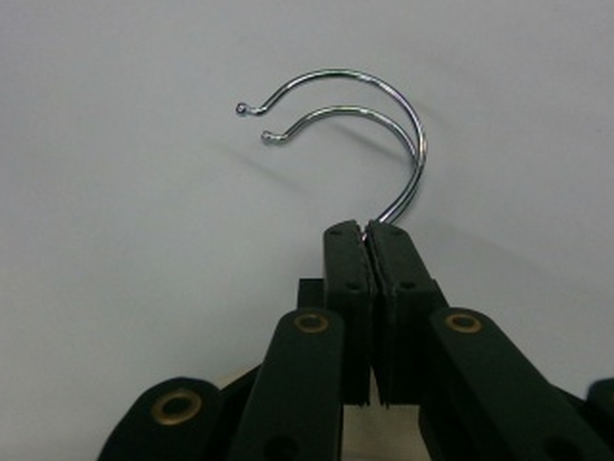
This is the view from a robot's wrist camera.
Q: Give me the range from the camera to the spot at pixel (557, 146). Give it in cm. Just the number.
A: 13.1
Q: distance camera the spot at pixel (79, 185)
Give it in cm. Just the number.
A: 14.1
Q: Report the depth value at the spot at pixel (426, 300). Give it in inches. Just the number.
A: 2.9
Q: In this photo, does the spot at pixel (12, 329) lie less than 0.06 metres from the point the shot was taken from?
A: no
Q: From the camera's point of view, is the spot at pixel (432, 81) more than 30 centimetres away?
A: no
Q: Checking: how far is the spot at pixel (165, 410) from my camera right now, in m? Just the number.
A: 0.057
